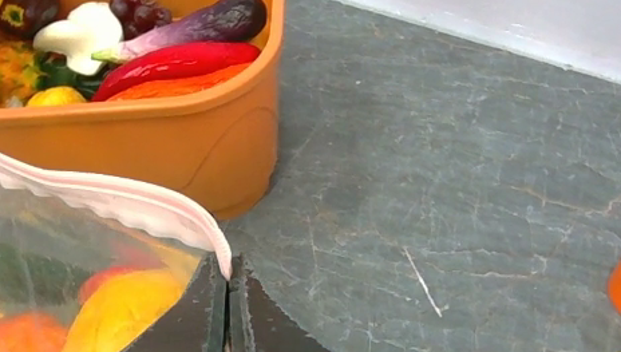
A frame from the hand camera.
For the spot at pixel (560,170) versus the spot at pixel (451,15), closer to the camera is the spot at pixel (560,170).
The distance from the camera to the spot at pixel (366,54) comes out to 68.5cm.
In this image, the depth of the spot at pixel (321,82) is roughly 65.5cm.
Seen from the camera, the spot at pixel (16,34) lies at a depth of 55.6cm.
